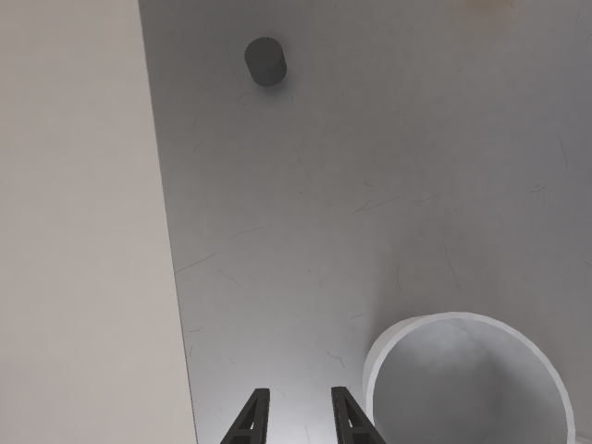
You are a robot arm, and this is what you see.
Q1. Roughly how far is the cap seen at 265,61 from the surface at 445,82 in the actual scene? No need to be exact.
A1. It's about 0.15 m.

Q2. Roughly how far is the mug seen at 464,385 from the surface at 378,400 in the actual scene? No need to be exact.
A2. It's about 0.06 m.

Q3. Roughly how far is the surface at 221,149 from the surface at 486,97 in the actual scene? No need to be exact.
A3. It's about 0.22 m.

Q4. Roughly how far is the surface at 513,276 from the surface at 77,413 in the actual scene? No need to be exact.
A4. It's about 1.16 m.

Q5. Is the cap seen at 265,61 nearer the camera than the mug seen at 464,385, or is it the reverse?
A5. Closer: the mug

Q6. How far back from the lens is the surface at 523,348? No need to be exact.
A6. Its depth is about 0.19 m.

